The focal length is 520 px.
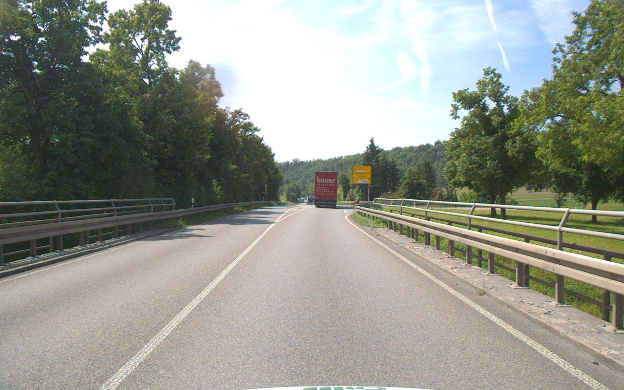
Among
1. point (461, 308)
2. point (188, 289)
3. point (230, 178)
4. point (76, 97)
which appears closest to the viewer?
point (461, 308)

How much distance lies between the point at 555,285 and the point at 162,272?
278 inches

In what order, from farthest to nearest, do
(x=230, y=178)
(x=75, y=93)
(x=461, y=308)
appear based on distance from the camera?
(x=230, y=178) > (x=75, y=93) > (x=461, y=308)

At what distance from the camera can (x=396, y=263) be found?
1184 cm

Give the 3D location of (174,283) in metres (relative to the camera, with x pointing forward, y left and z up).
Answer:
(9.03, 2.45, -1.50)

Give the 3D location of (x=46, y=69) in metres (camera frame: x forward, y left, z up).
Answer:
(22.09, 11.39, 4.90)

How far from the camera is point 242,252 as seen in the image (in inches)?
548

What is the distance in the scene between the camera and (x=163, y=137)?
30936 millimetres

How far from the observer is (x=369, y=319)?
6475 millimetres

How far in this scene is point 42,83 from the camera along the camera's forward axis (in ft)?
73.2

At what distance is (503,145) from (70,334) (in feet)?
127

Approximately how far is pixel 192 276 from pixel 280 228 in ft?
43.7

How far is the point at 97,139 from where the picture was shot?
21.6 m

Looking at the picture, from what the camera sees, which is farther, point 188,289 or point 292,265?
point 292,265

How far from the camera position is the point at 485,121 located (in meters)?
43.3

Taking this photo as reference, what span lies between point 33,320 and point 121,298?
4.64 feet

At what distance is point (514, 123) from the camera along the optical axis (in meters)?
36.3

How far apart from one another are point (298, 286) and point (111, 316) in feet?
10.6

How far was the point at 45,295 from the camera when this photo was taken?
7966 mm

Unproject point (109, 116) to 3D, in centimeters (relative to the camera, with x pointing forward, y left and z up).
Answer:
(2212, 875, 304)

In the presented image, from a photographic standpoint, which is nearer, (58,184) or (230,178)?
(58,184)

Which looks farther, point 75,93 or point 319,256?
point 75,93

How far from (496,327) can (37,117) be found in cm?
2218
